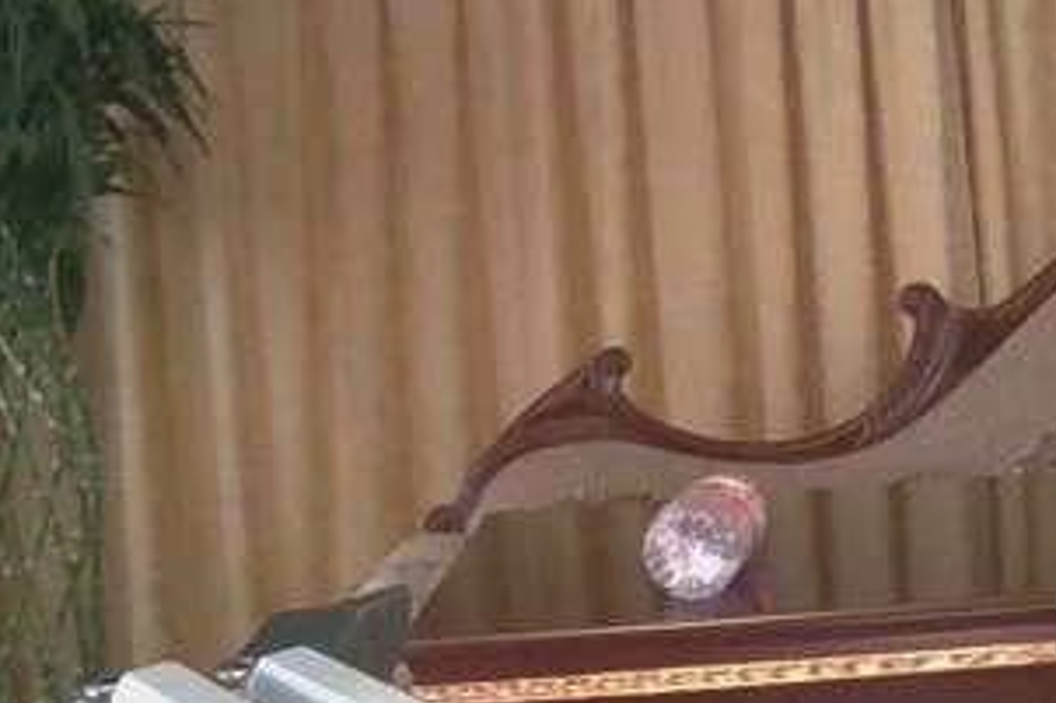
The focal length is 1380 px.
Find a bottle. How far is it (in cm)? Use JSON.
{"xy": [708, 536], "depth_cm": 90.2}
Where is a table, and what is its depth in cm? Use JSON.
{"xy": [949, 557], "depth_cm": 95.1}
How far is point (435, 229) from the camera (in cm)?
295.3
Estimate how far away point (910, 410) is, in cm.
244.5
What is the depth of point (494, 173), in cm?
295.5
